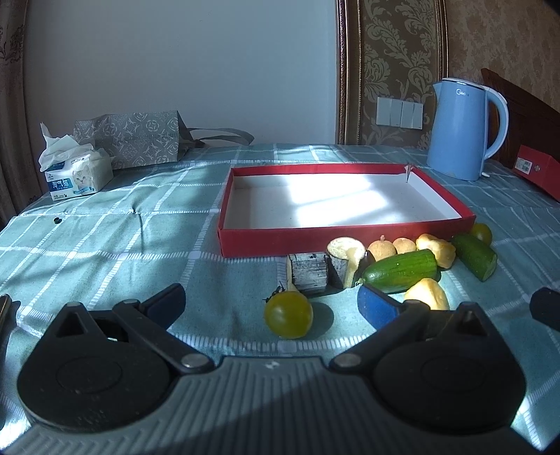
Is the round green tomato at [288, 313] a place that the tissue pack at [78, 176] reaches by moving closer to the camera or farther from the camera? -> Closer.
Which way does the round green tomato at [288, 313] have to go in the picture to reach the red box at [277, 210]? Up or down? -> Up.
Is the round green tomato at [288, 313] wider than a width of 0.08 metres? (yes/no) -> No.
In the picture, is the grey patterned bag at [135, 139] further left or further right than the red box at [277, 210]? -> Left.
